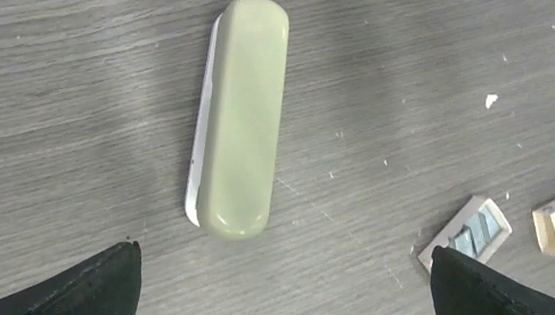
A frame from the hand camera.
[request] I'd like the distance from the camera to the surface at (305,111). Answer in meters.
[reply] Approximately 0.263 m.
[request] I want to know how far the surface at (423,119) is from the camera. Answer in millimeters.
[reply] 288 mm, roughly.
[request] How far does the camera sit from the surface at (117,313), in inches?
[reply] I'd estimate 5.0 in.
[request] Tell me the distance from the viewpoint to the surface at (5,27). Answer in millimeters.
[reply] Maybe 216 mm.
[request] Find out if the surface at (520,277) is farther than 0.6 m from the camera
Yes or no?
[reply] No.
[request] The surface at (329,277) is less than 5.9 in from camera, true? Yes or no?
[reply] No.
